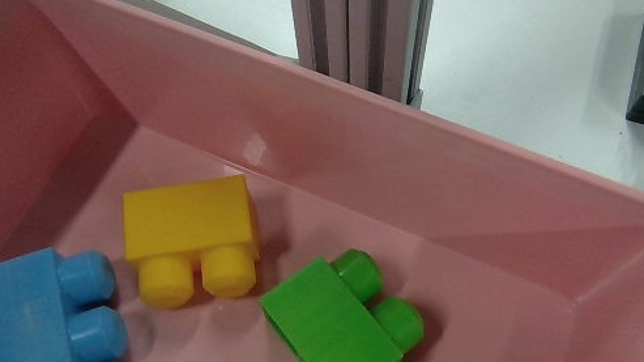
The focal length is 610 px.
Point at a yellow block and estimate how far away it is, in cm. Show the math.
Pixel: (184, 229)
Opposite edges: (125, 253), (255, 233)
Size in the image = √((255 − 125)² + (253 − 233)²) = 132 px
Real size ≈ 6.5 cm
Distance = focal length × real size ÷ size in the image = 610 × 6.5 ÷ 132 = 30.0 cm
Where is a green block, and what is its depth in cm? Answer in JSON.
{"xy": [346, 344], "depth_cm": 28.2}
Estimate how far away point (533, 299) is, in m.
0.320
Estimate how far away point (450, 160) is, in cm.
25.8
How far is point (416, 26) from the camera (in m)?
0.270
